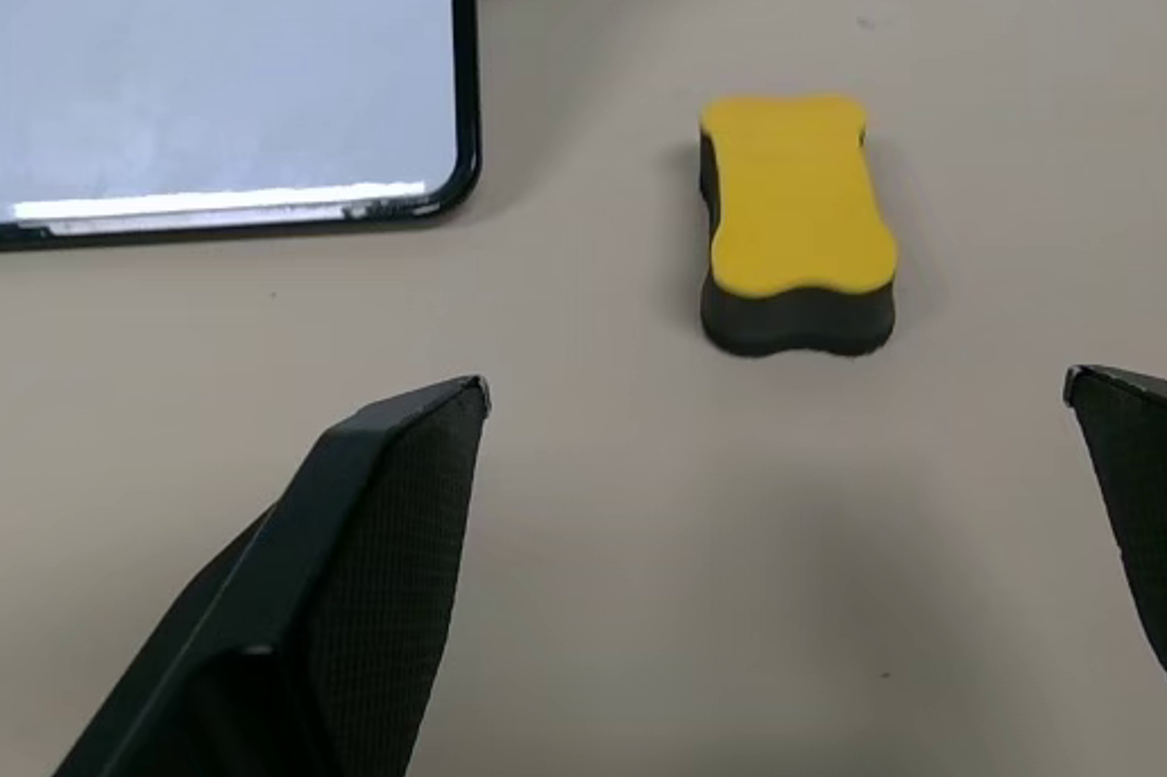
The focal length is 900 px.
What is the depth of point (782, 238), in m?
0.182
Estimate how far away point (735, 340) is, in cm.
18.4
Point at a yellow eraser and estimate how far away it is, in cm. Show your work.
Location: (801, 243)
Endpoints: (711, 226), (885, 223)
Apparent size = √((885 - 711)² + (226 - 223)²) = 174 px
Real size ≈ 3.6 cm
Distance = focal length · real size / apparent size = 900 · 3.6 / 174 = 18.6 cm
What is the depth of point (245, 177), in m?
0.212
